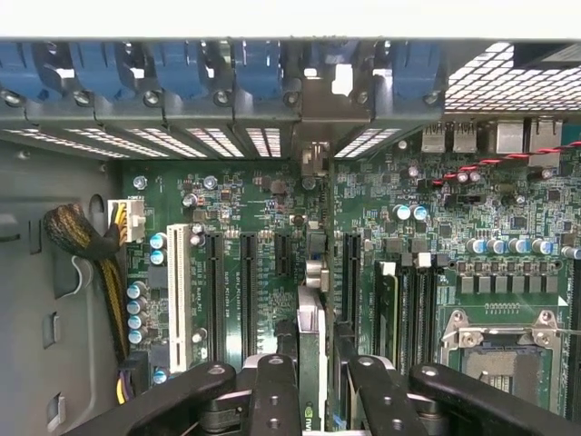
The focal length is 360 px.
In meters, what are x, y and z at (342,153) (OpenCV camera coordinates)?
(0.028, -0.036, 0.187)

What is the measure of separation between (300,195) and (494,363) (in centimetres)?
15.9

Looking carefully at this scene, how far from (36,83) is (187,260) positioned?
0.424 ft

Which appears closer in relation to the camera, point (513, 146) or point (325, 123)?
point (325, 123)

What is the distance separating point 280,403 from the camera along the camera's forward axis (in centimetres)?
8.2

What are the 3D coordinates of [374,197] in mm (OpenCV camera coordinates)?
(51, -15, 214)

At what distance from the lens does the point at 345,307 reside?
216mm

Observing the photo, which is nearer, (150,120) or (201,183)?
(150,120)

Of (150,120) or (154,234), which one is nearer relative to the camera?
(150,120)

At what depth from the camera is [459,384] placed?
9.2 cm

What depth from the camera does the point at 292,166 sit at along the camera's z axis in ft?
0.698

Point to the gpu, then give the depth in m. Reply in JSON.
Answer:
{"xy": [310, 350], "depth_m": 0.134}

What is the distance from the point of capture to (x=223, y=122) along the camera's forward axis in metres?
0.109

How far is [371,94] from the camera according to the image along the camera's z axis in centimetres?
10.5

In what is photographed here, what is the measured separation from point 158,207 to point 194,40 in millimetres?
161

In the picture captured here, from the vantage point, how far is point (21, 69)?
0.089 meters

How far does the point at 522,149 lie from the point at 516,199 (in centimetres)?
3.2

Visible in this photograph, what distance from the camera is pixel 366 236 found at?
0.706 feet

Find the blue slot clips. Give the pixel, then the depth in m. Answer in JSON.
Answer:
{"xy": [258, 73], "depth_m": 0.090}
